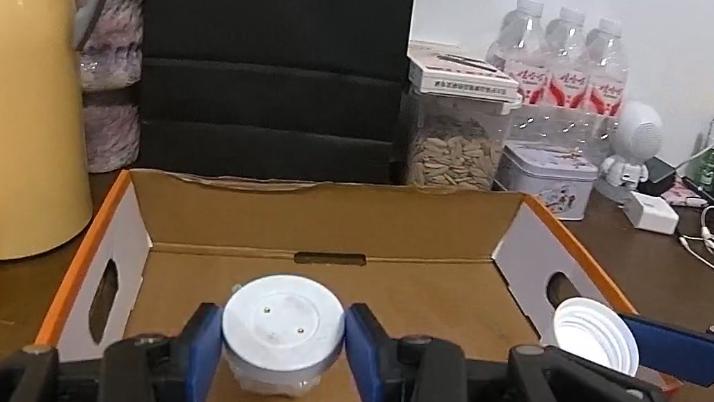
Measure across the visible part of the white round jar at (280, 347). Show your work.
Real size ≈ 3.9 cm
Endpoints: (277, 396), (287, 274)
Size in the image = √((287 − 277)² + (396 − 274)²) = 122 px
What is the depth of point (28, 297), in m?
0.341
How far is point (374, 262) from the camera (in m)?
0.422
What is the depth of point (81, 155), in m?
0.419
